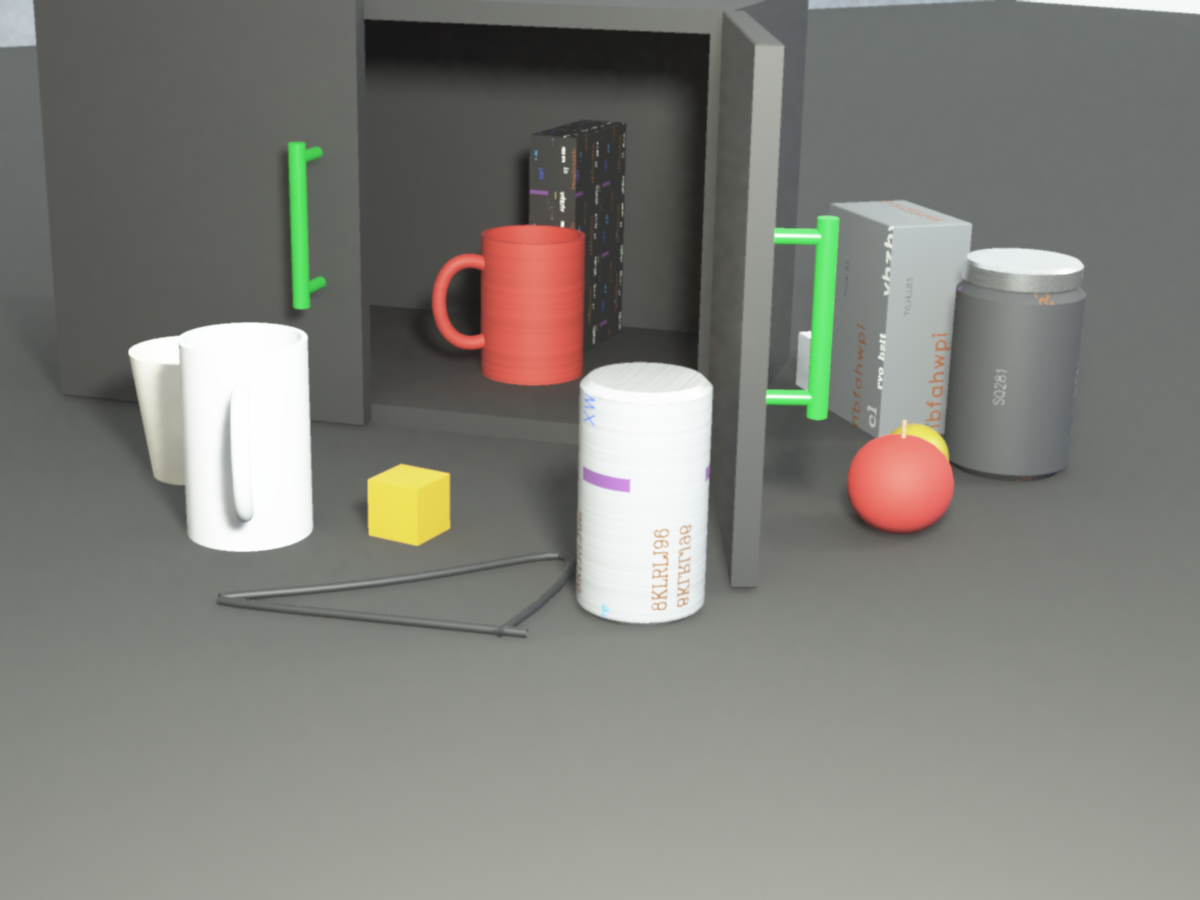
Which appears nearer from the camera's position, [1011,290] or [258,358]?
[258,358]

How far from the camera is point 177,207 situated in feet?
3.968

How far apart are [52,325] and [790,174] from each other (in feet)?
2.019

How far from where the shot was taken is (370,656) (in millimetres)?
865

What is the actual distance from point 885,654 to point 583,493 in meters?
0.168

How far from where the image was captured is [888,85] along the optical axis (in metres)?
3.397

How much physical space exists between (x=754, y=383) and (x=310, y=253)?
39.6 cm

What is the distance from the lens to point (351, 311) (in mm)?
1197

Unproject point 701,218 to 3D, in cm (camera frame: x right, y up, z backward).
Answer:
(8.0, 18.2, -141.4)

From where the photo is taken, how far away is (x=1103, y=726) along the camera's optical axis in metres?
0.809

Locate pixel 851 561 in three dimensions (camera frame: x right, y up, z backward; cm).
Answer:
(14.0, -6.2, -100.0)

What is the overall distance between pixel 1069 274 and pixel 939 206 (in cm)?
103.6

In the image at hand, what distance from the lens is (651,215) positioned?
56.09 inches

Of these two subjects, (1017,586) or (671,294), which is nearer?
(1017,586)

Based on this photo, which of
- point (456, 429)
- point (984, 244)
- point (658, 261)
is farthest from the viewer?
point (984, 244)

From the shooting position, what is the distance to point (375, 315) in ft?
4.841

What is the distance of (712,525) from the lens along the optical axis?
1052 mm
